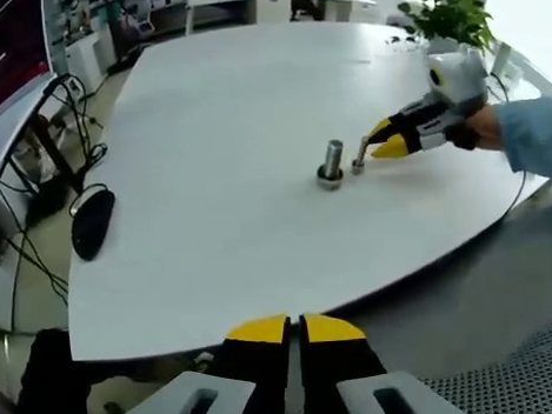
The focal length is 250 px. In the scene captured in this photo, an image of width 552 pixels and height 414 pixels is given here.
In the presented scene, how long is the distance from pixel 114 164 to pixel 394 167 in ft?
1.61

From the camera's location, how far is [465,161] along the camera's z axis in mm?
370

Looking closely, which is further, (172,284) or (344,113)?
(344,113)

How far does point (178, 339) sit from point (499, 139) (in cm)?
45.2

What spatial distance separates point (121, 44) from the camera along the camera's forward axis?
2.95 metres

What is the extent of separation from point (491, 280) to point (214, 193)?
1.354ft

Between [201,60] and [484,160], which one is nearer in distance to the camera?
[484,160]

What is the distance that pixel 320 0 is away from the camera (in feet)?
9.28

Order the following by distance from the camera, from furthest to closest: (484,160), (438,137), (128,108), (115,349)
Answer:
(128,108)
(484,160)
(438,137)
(115,349)

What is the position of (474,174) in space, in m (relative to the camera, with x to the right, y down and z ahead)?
(0.367, -0.059, 0.350)

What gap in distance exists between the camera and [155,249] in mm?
287

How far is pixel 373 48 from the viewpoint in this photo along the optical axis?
28.98 inches

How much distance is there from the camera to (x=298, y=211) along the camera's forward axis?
1.033 feet

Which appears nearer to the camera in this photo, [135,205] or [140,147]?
[135,205]

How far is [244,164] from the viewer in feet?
1.21

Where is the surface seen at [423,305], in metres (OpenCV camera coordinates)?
(0.168, 0.115, 0.236)

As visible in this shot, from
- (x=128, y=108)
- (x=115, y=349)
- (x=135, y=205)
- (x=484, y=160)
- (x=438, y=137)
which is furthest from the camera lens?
(x=128, y=108)

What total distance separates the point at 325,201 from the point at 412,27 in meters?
0.90

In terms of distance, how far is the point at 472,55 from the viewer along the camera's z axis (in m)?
0.18

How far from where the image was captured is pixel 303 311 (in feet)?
0.79

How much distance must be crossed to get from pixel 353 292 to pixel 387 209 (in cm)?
12.7

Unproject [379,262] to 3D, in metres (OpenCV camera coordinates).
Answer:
(0.120, 0.066, 0.268)

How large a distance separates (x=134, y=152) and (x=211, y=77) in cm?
30.2
